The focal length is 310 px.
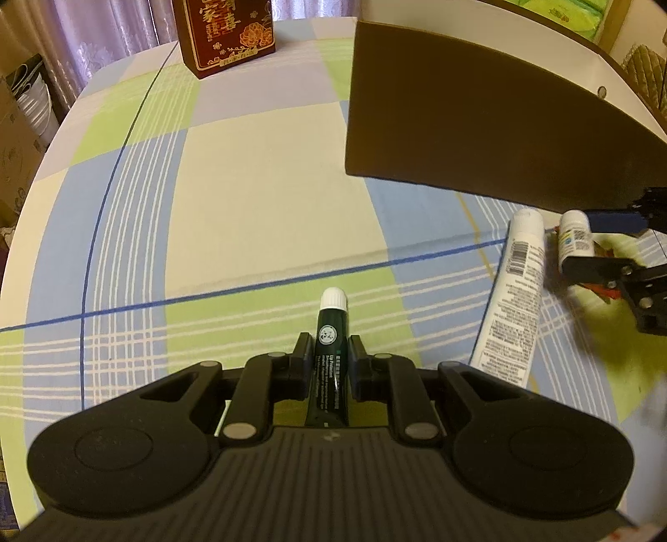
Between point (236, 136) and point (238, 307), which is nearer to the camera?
point (238, 307)

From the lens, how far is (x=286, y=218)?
209 millimetres

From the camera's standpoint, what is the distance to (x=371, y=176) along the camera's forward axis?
224 millimetres

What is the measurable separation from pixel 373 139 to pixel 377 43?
0.231 feet

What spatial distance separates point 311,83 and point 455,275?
243 mm

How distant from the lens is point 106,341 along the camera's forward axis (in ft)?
0.529

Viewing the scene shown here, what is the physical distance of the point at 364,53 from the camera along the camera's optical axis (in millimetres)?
134

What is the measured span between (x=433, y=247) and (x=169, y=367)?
0.187m

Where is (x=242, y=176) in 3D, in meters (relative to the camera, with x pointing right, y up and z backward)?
(-0.071, 0.070, -0.224)

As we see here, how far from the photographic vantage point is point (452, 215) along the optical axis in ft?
0.709

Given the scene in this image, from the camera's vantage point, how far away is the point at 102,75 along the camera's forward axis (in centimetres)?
32.0

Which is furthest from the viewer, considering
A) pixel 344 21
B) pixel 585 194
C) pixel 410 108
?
pixel 344 21

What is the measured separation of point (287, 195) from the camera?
0.713 ft

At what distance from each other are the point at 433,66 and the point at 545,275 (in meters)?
0.170

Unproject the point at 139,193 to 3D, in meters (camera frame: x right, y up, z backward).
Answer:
(-0.161, 0.061, -0.214)

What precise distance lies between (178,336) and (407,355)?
0.137 m

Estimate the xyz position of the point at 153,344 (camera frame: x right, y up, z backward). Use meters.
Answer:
(-0.113, -0.048, -0.165)

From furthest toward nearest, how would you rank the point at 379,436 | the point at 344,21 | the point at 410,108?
the point at 344,21 > the point at 410,108 > the point at 379,436

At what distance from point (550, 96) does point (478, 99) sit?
1.85 inches

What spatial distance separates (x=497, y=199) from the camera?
0.225 metres

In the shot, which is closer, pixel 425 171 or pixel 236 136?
pixel 425 171

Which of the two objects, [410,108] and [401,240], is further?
[401,240]

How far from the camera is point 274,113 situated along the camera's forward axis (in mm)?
259
